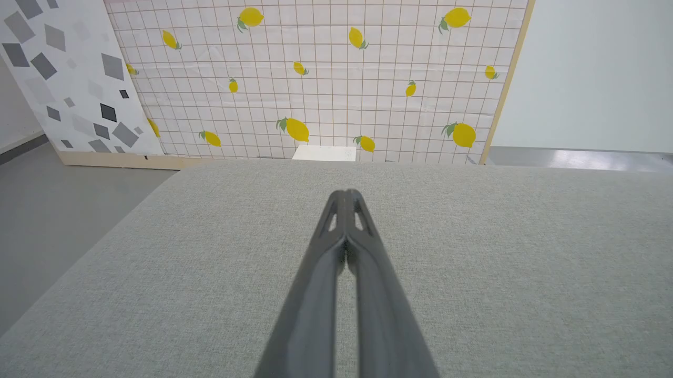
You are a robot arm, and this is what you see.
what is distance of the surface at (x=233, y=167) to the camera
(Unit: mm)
434 millimeters
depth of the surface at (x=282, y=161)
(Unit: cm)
44.4 centimeters
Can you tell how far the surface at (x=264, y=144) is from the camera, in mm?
974 millimeters
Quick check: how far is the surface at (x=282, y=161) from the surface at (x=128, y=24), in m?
0.787 meters
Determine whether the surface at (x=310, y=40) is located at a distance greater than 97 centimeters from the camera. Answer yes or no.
No
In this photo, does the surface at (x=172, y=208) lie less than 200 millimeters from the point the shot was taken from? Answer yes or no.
No
